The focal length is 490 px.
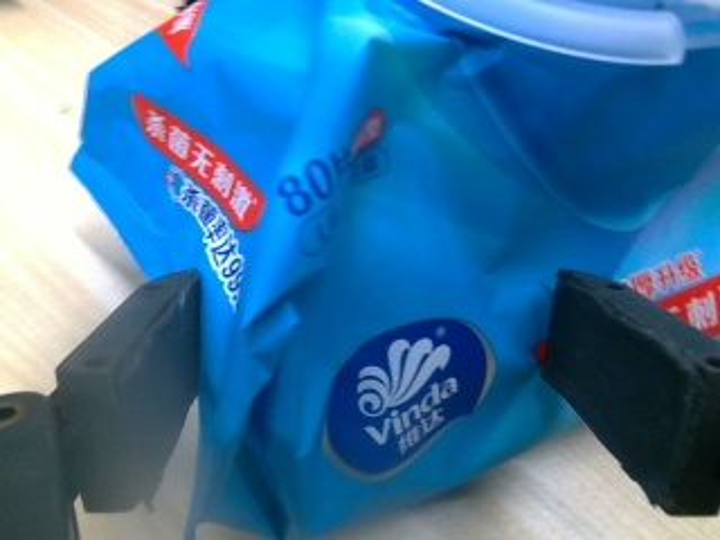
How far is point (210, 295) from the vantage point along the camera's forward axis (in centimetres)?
8.3

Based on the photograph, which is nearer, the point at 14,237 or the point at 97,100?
the point at 97,100

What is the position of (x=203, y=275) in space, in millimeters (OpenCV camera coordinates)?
(-27, 1, 84)

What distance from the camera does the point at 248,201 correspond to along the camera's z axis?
82 mm

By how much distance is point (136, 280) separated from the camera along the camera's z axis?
145 millimetres

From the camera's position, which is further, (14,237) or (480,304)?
(14,237)

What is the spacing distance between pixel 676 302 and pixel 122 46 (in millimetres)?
228

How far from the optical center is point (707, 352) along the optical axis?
0.066 metres

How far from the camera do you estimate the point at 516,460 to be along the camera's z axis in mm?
123

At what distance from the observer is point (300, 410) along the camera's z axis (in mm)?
83

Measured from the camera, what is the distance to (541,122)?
8.5 cm

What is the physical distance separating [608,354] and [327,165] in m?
0.052

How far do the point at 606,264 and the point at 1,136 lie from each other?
0.676 feet

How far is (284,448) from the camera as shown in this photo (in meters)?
0.084

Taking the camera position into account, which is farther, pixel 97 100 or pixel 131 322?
pixel 97 100

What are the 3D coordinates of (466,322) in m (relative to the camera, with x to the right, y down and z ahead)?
(0.020, 0.010, 0.093)

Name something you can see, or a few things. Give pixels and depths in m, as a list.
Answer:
- pack (397, 226): 0.083 m
